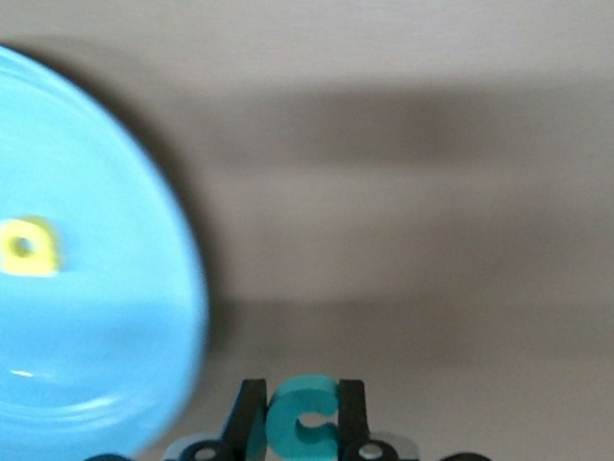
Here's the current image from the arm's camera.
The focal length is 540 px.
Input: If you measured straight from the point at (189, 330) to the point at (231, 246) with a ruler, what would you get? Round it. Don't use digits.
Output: Four centimetres.
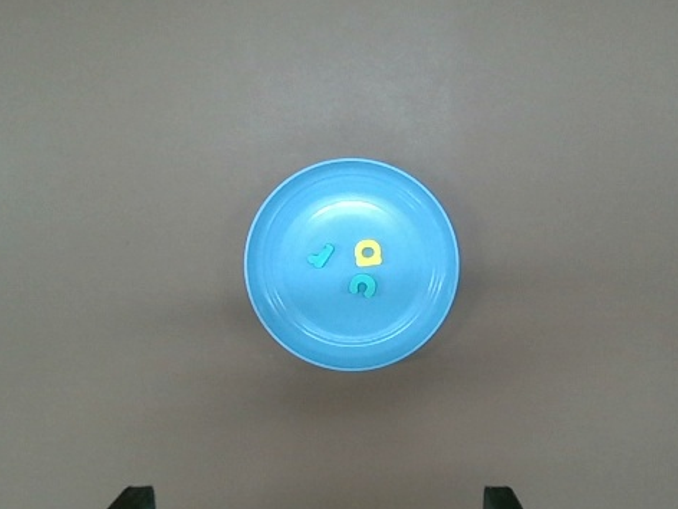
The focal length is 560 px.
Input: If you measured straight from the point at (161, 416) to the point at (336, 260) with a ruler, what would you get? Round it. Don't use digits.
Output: Twenty-four centimetres.
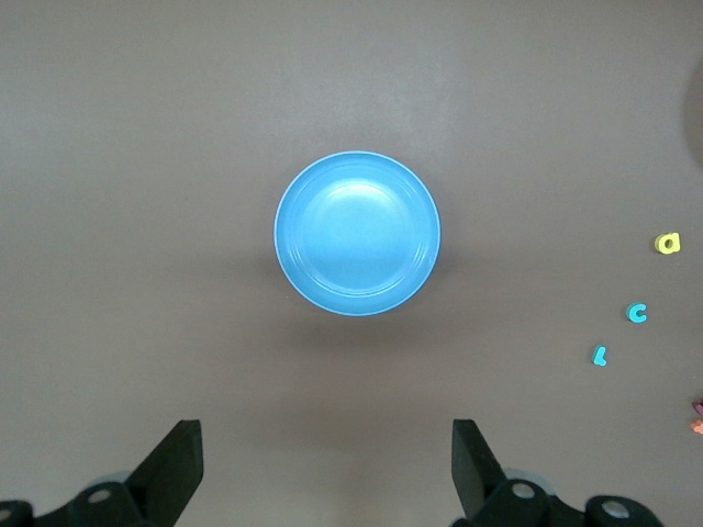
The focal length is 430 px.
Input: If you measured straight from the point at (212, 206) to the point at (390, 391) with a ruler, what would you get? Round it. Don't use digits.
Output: Thirty-three centimetres.
